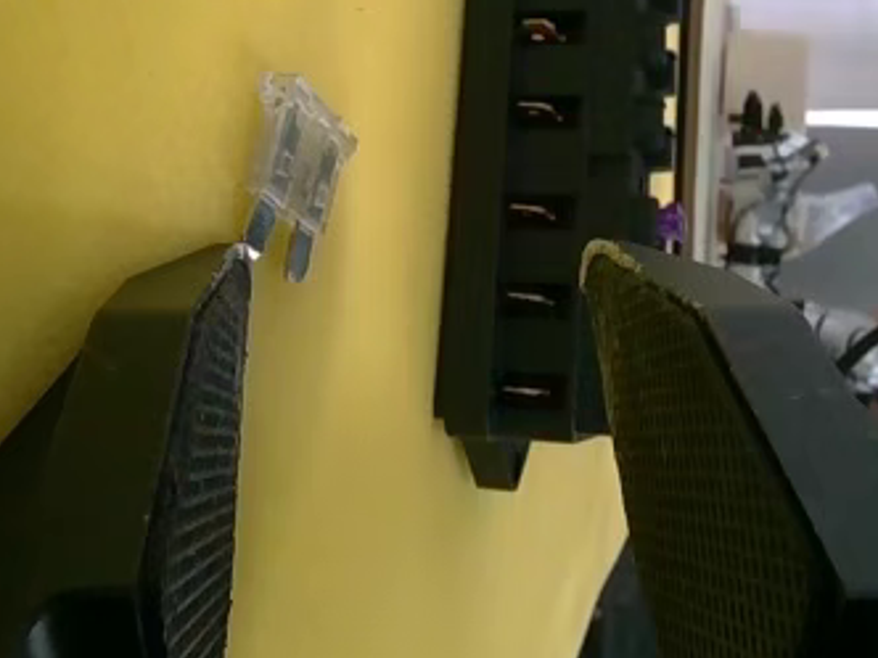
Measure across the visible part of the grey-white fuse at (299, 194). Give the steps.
True size ≈ 2.2 cm
Edges: (290, 278), (311, 86)
Apparent size = √((311 - 290)² + (278 - 86)²) = 193 px
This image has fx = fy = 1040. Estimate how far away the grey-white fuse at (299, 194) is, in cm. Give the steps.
Depth = focal length × true size / apparent size = 1040 × 2.2 / 193 = 11.9 cm
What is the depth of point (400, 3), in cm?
15.5
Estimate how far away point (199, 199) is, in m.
0.100
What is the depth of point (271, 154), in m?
0.111
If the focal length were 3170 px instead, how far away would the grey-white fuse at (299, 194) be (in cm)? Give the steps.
Depth = focal length × true size / apparent size = 3170 × 2.2 / 193 = 36.1 cm
